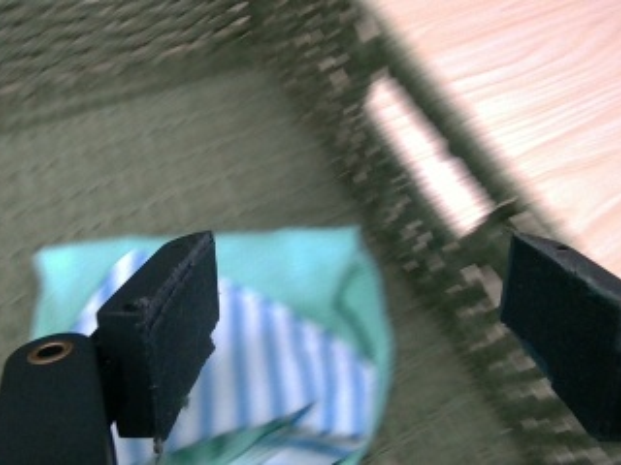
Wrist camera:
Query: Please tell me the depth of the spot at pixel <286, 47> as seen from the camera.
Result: 0.262 m
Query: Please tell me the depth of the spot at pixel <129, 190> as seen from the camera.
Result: 0.253 m
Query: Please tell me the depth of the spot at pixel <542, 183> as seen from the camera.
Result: 0.290 m
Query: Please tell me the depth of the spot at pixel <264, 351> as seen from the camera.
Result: 0.215 m
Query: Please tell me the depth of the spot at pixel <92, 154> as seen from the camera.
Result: 0.261 m
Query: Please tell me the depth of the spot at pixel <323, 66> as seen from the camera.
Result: 0.226 m
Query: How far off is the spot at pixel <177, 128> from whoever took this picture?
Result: 0.275 m
